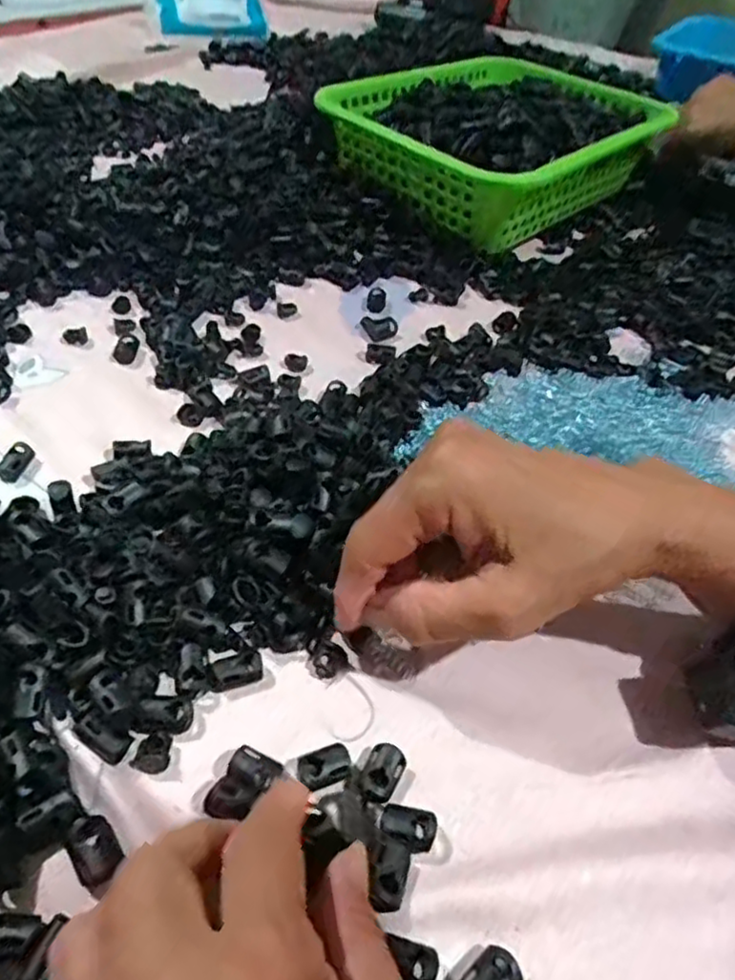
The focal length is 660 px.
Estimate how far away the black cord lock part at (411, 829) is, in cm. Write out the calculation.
Endpoints: (379, 825), (438, 825)
Real size ~ 2.1 cm
Apparent size = 438 - 379 = 59 px
Depth = focal length * real size / apparent size = 660 * 2.1 / 59 = 23.5 cm
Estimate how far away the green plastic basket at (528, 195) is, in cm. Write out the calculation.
Endpoints: (315, 94), (622, 186)
Real size ~ 29.1 cm
Apparent size = sqrt((622 - 315)**2 + (186 - 94)**2) = 320 px
Depth = focal length * real size / apparent size = 660 * 29.1 / 320 = 60.0 cm
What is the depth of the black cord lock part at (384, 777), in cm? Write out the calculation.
Endpoints: (394, 745), (367, 801)
Real size ~ 2.4 cm
Apparent size = sqrt((394 - 367)**2 + (801 - 745)**2) = 62 px
Depth = focal length * real size / apparent size = 660 * 2.4 / 62 = 25.5 cm
